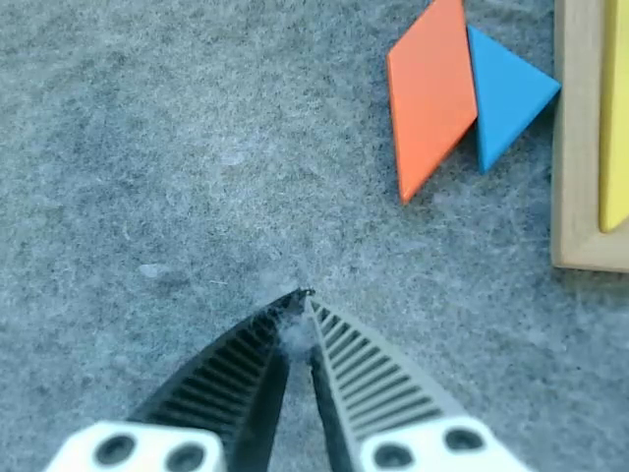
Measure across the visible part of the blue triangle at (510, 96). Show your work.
Physical size: about 2.3 cm
Opposite edges: (477, 99), (557, 92)
Size in pixels = sqrt((557 - 477)^2 + (99 - 92)^2) = 80 px
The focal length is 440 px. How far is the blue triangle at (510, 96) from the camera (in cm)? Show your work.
Depth = focal length * physical size / size in pixels = 440 * 2.3 / 80 = 12.6 cm
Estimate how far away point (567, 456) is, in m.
0.122
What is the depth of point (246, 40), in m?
0.160
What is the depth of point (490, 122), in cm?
13.1
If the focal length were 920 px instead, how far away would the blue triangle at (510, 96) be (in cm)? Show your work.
Depth = focal length * physical size / size in pixels = 920 * 2.3 / 80 = 26.4 cm
